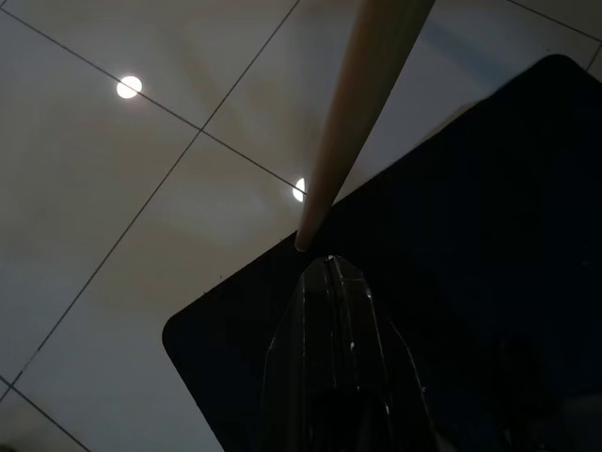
Point <25, 67> — depth in inches?
32.9 inches
depth from camera for point <102, 64>
(Unit: inches)
32.5 inches
Quick one: depth of point <50, 72> in inches?
32.7 inches
camera to point <399, 340> distance pls
(Unit: inches)
3.1 inches
